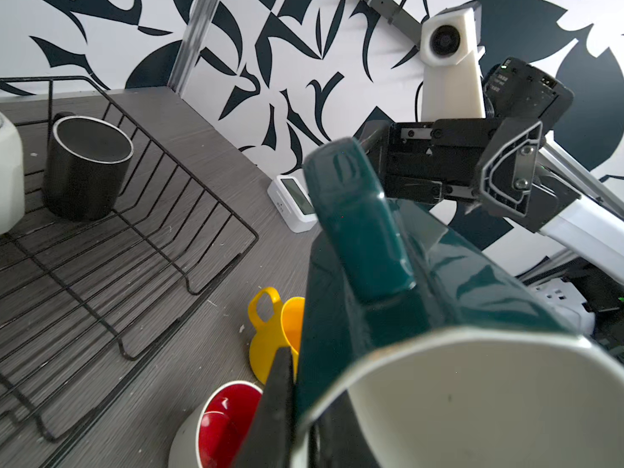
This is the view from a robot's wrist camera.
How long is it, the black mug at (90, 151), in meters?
0.124 meters.
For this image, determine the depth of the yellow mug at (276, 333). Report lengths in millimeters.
359 millimeters.
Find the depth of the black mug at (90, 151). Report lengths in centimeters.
32.7 centimeters.
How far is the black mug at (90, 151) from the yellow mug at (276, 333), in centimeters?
30.1 centimeters.
